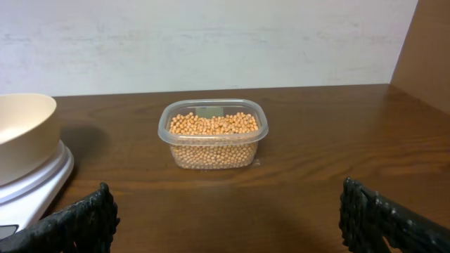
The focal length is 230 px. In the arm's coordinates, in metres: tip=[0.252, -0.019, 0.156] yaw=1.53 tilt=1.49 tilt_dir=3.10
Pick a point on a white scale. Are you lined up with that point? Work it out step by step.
White scale: pixel (29, 193)
Spot straight below the gripper: below the image
Error right in the image ≈ -0.243 m
Error up in the image ≈ 0.136 m
Image right, in the arm's axes = (cos(yaw), sin(yaw)) = (cos(1.53), sin(1.53)) = (0.041, 0.999)
Image up, in the arm's axes = (-sin(yaw), cos(yaw)) = (-0.999, 0.041)
Move = error right × image right + error up × image up = -0.243 × (0.041, 0.999) + 0.136 × (-0.999, 0.041) = (-0.146, -0.237) m
Goal = tip + move = (0.252, -0.019) + (-0.146, -0.237) = (0.106, -0.256) m
Distance to move = √((-0.146)² + (-0.237)²) = 0.278 m
Lined up (within 0.02 m)? 0.278 ≥ 0.02, so no
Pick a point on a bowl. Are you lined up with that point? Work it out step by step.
Bowl: pixel (29, 119)
Spot straight below the gripper: below the image
Error right in the image ≈ -0.302 m
Error up in the image ≈ 0.242 m
Image right, in the arm's axes = (cos(yaw), sin(yaw)) = (cos(1.53), sin(1.53)) = (0.041, 0.999)
Image up, in the arm's axes = (-sin(yaw), cos(yaw)) = (-0.999, 0.041)
Move = error right × image right + error up × image up = -0.302 × (0.041, 0.999) + 0.242 × (-0.999, 0.041) = (-0.254, -0.292) m
Goal = tip + move = (0.252, -0.019) + (-0.254, -0.292) = (-0.002, -0.311) m
Distance to move = √((-0.254)² + (-0.292)²) = 0.387 m
Lined up (within 0.02 m)? 0.387 ≥ 0.02, so no
